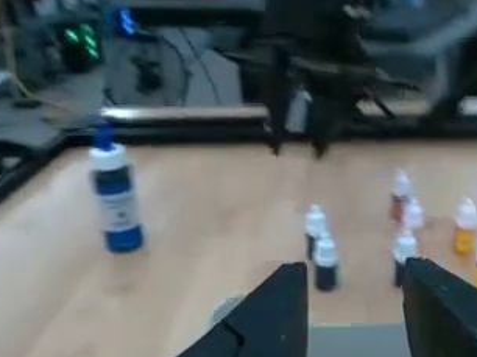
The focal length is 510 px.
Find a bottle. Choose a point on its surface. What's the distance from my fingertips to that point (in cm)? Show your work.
Where the fingertips would meet: pixel (352, 272), depth ≈ 11.0 cm
Bottle: pixel (108, 156), depth ≈ 41.6 cm
Forward = object depth − fingertip depth = 41.6 − 11.0 = 30.6 cm
Right of the fingertips ≈ -17.3 cm
Down from the fingertips ≈ -4.2 cm
Total distance = √(forward² + right² + down²) = √(30.6² + (-17.3)² + (-4.2)²) = 35.4 cm
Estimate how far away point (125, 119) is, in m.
0.738
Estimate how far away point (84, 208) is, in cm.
52.8
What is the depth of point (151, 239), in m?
0.469
